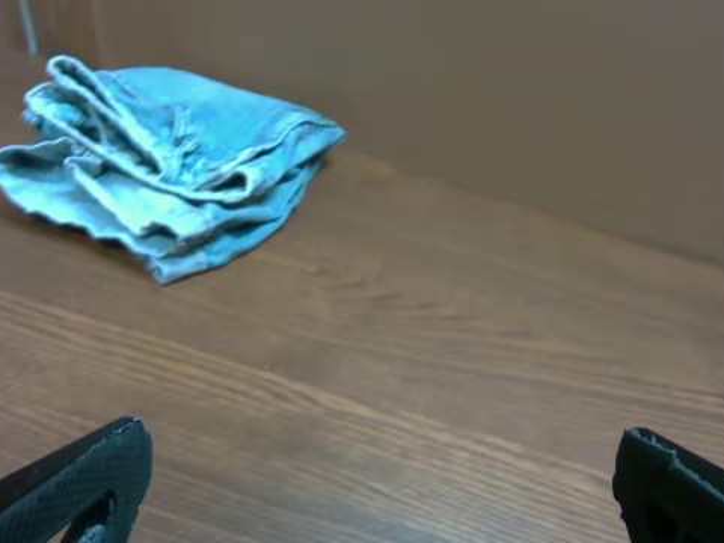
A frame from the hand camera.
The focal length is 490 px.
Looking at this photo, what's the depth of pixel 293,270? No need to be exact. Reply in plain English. Roughly 396 mm.
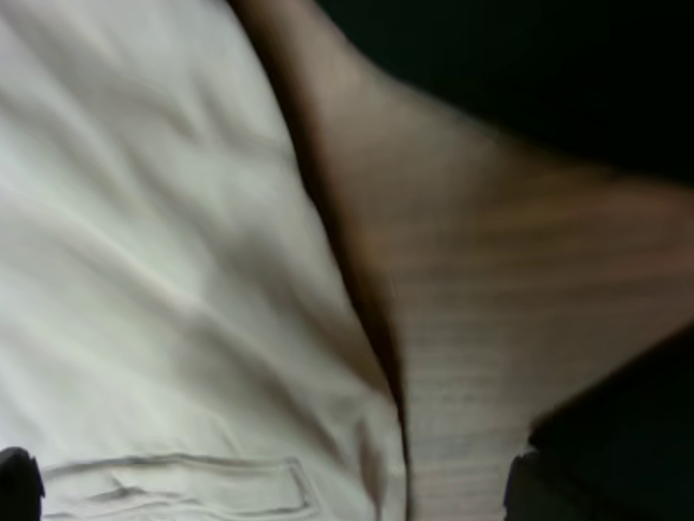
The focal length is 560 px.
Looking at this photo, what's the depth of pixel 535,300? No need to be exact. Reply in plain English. Roughly 163 mm.
